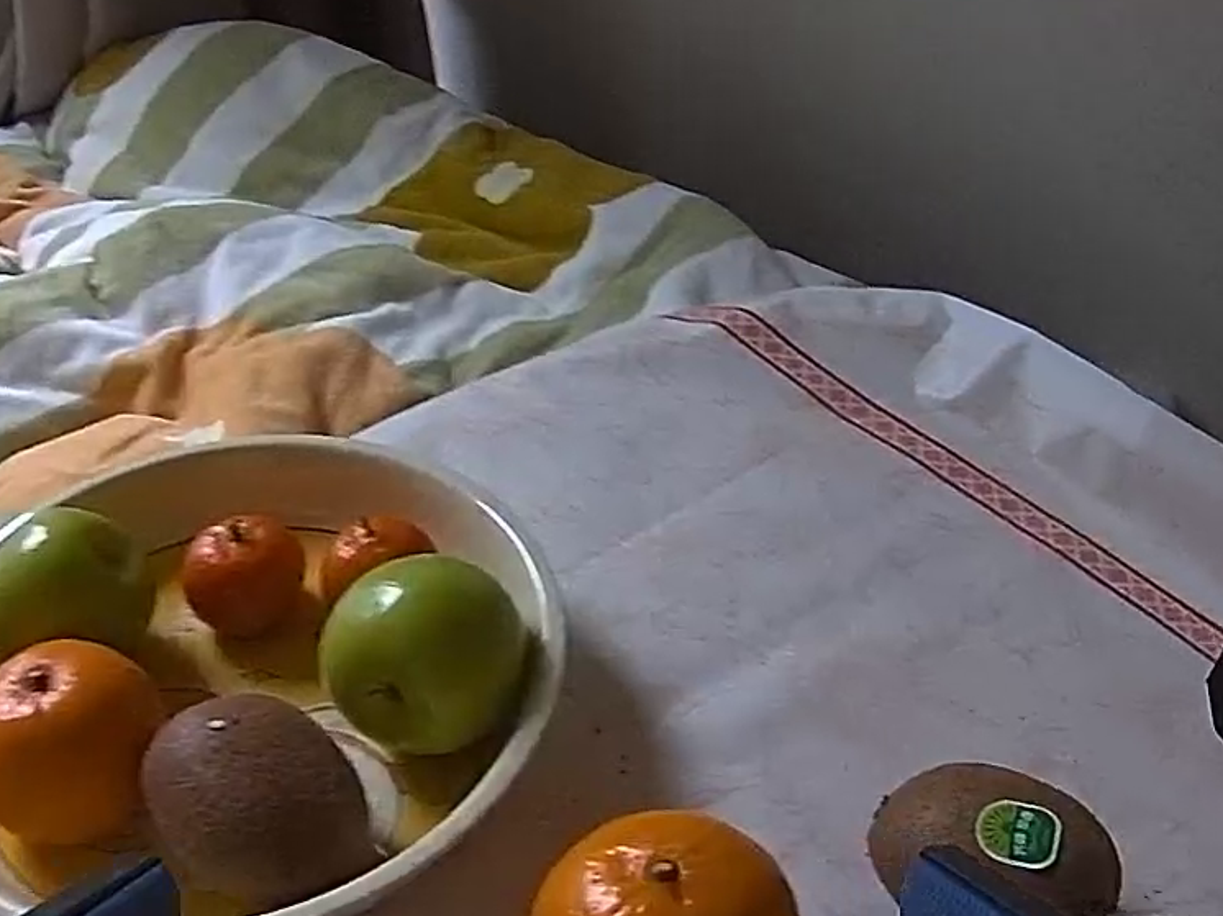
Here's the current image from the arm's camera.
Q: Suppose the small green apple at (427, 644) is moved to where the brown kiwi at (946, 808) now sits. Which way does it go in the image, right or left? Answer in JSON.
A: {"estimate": "right"}
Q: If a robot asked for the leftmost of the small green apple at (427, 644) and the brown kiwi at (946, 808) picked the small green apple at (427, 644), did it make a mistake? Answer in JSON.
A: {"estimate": "no"}
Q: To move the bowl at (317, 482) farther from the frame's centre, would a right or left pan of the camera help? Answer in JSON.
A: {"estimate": "right"}
